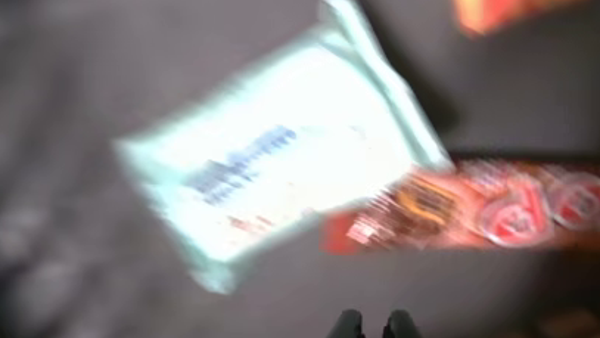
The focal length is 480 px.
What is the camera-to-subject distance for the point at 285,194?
0.223 meters

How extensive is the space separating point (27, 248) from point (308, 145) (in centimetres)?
15.2

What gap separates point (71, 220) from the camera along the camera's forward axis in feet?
0.833

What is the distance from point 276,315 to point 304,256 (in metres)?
0.036

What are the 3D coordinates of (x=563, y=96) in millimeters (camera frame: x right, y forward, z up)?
(131, 221, 36)

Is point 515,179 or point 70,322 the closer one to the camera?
point 515,179

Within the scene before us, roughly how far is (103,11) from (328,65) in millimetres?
106

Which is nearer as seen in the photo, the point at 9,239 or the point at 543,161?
the point at 543,161

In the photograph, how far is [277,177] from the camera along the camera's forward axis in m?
0.221

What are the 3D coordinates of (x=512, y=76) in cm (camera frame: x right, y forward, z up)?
(10.4, 22.2, 4.6)

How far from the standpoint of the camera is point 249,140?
21.7 cm

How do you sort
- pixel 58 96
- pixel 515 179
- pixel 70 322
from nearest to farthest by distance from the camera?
1. pixel 515 179
2. pixel 58 96
3. pixel 70 322

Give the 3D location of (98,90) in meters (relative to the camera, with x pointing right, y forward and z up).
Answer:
(-0.093, 0.239, 0.037)

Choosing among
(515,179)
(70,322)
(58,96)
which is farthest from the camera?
(70,322)

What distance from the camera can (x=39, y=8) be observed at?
0.232 m

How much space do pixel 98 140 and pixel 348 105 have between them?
0.401 ft

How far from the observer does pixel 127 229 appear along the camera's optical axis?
0.831 ft

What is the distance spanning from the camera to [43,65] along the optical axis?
239 millimetres

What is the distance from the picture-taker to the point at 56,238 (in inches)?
10.09

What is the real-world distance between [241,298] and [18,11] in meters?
0.169

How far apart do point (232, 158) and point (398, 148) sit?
0.075 meters

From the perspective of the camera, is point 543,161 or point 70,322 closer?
point 543,161

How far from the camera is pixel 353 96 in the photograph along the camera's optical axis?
0.213 meters
